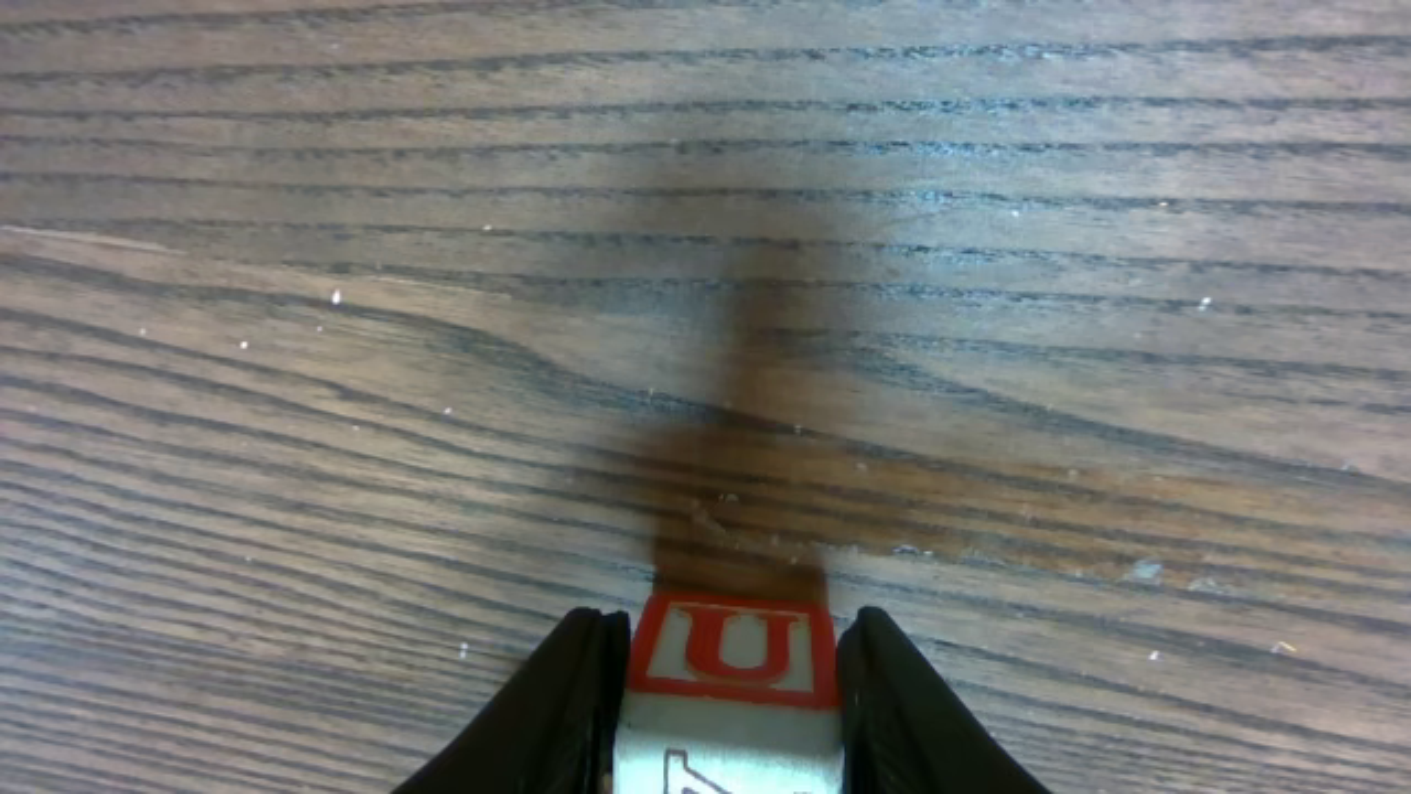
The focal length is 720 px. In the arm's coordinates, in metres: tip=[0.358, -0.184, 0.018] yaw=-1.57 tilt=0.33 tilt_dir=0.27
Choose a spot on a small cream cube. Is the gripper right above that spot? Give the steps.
Small cream cube: pixel (733, 647)
Going straight down, the gripper lands at: (700, 652)
Offset right in the image ≈ 0.005 m
Offset up in the image ≈ -0.001 m
Image right, in the arm's axes = (cos(yaw), sin(yaw)) = (cos(-1.57), sin(-1.57)) = (0.001, -1.000)
Image up, in the arm's axes = (-sin(yaw), cos(yaw)) = (1.000, 0.001)
Move = offset right · image right + offset up · image up = 0.005 · (0.001, -1.000) + (-0.001) · (1.000, 0.001) = (-0.001, -0.005) m
Goal = tip + move = (0.358, -0.184) + (-0.001, -0.005) = (0.357, -0.189) m
Length of the move = √((-0.001)² + (-0.005)²) = 0.005 m
Lined up (within 0.02 m)? 0.005 < 0.02, so yes
